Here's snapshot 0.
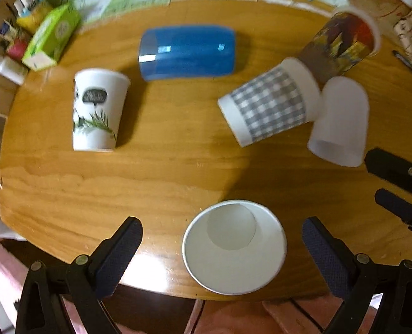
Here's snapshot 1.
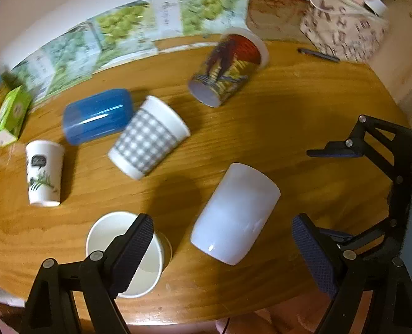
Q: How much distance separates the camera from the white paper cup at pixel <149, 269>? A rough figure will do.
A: 13 centimetres.
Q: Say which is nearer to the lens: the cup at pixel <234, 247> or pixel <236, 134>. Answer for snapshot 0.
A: Pixel <236, 134>.
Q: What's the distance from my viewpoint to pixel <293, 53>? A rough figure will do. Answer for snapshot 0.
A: 21 centimetres.
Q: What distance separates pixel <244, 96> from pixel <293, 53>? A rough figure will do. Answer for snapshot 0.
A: 14 centimetres.
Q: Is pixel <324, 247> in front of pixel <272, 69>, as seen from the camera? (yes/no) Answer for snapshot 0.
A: Yes.
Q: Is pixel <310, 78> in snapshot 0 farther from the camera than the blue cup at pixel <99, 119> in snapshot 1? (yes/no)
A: No.
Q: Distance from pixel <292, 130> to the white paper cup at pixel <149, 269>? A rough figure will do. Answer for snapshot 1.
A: 25 centimetres.
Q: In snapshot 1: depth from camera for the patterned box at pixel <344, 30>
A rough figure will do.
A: 25 centimetres.
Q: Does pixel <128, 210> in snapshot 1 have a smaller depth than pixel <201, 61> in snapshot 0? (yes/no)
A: No.
